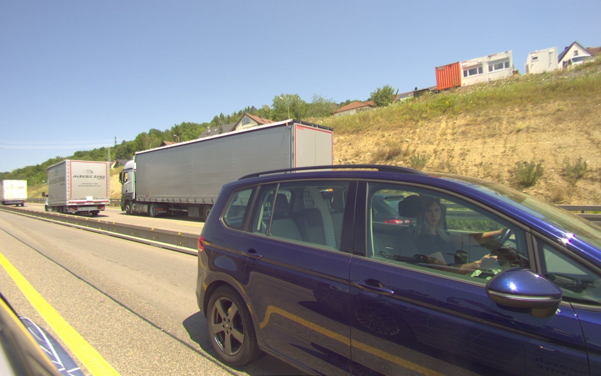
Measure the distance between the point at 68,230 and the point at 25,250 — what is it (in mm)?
5173

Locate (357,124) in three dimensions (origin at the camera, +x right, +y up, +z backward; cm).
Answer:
(540, 534, -2742)

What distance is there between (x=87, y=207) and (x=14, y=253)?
14.0m

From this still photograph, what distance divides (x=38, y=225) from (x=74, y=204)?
7.70ft

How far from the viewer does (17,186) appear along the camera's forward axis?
39.2 m

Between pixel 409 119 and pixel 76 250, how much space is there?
23.1 metres

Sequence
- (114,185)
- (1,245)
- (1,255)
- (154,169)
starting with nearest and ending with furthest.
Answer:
(1,255)
(1,245)
(154,169)
(114,185)

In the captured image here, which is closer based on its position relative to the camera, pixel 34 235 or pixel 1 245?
pixel 1 245

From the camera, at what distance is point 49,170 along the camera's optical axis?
2029 cm

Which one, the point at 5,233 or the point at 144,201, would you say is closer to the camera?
the point at 5,233

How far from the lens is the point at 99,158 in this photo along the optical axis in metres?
18.7

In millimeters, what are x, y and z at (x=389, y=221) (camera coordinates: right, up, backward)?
(893, -319, -2979)

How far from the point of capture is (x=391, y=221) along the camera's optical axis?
9.72 feet

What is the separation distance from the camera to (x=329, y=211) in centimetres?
324

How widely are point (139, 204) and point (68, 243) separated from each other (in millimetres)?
11106

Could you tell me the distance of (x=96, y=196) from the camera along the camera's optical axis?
18.5m

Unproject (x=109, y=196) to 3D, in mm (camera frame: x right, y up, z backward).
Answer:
(-11278, -577, -18854)

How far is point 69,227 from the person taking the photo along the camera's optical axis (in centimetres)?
1411

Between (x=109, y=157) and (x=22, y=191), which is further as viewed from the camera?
(x=22, y=191)

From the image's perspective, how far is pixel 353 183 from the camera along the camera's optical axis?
236 cm

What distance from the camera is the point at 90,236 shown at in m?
11.2

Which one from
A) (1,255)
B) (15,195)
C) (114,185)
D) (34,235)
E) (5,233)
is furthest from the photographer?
(15,195)

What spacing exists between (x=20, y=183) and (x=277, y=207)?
162 ft
